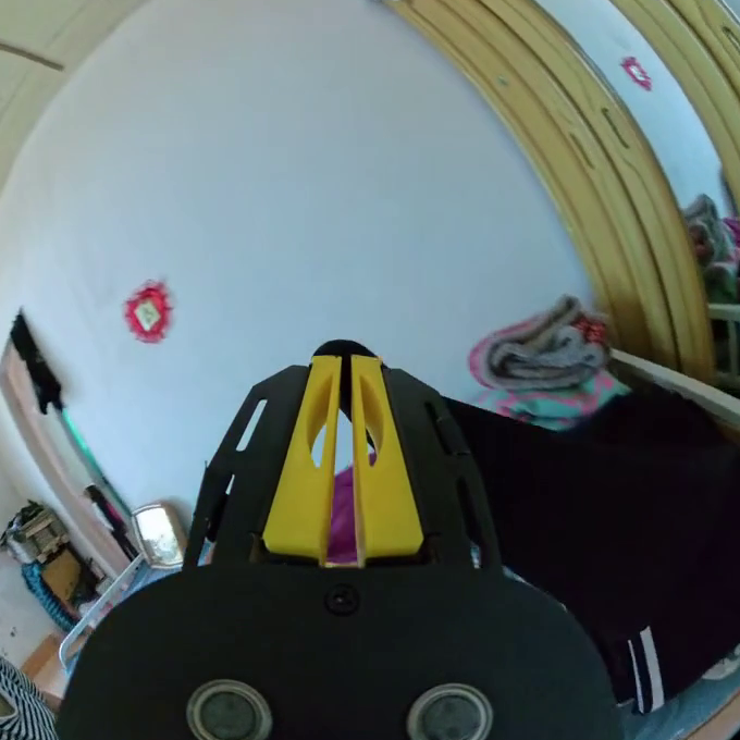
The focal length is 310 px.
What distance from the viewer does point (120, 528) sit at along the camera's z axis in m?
1.178

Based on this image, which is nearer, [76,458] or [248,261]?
[248,261]

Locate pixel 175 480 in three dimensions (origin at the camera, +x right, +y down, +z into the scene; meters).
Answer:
(-0.834, 0.484, 1.113)

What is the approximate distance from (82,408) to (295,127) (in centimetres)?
156.2

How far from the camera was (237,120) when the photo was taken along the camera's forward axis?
2.445ft

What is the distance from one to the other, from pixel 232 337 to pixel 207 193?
0.495 metres

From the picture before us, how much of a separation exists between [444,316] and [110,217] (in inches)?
51.30

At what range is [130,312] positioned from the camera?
0.933 meters

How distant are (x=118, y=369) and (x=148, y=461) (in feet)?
1.418

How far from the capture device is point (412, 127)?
742 mm

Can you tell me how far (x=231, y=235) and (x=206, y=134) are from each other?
398mm

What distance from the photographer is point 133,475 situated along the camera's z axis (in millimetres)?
1146

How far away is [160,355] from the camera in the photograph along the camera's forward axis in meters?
0.967

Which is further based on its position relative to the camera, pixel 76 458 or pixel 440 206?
pixel 76 458

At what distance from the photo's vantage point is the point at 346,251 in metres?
0.854

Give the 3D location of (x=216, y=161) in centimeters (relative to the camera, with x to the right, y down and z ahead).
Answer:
(-49.1, -68.4, 78.5)

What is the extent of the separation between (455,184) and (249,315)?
2.436ft

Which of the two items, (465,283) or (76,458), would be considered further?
(76,458)

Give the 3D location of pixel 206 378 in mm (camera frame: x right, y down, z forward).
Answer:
(-571, 29, 975)

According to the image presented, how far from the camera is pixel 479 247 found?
32.67 inches

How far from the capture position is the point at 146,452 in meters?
1.094
